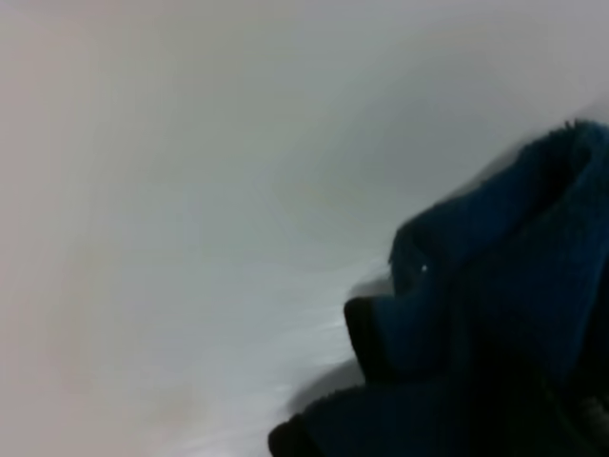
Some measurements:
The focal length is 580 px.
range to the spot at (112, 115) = 5.3 in
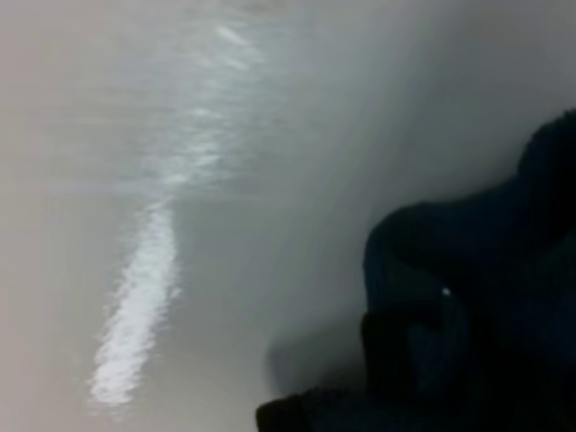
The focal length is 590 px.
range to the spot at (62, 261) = 4.6 in
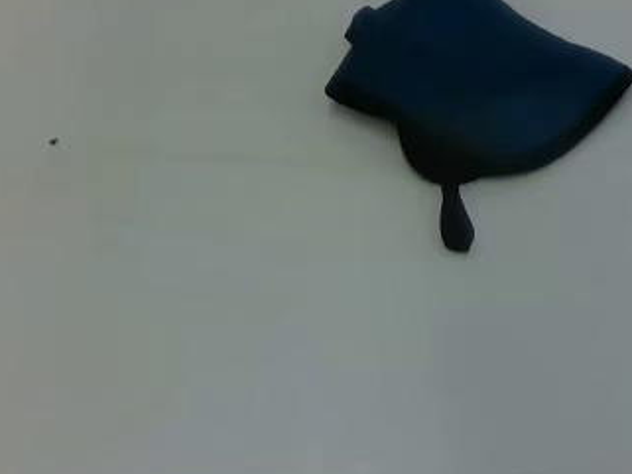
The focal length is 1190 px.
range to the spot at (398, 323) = 21.0 in
